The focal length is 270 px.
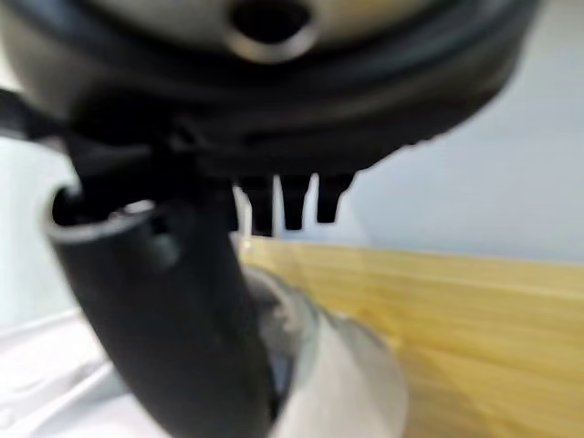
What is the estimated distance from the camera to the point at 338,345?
0.389 ft

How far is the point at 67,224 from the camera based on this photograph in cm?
6.0

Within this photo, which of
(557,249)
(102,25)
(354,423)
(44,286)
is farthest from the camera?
(44,286)

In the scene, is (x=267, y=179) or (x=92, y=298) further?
(x=267, y=179)

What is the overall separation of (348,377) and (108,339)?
93 millimetres

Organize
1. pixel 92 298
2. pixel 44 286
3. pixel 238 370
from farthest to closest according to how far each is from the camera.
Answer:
pixel 44 286
pixel 238 370
pixel 92 298

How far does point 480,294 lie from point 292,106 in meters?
0.214

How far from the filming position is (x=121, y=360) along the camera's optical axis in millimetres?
69

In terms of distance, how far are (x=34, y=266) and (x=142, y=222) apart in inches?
22.95

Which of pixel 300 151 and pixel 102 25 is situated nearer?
pixel 102 25

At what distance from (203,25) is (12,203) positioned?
2.029 feet

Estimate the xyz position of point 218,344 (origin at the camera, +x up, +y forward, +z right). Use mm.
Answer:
(-31, 75, -20)

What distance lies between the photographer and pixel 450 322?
0.204 m

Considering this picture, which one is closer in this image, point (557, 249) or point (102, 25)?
point (102, 25)

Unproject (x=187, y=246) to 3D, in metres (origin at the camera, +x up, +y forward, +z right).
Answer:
(-0.004, 0.064, -0.024)

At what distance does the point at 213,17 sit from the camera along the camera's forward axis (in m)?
0.040

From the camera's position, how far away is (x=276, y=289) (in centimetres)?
12.2

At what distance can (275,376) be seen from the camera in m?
0.097

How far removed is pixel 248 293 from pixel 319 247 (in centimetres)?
19.5

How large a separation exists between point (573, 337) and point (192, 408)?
0.223 meters

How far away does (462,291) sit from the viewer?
0.671 ft

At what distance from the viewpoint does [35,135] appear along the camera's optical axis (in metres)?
0.057

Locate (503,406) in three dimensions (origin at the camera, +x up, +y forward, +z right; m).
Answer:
(-0.115, 0.175, 0.138)
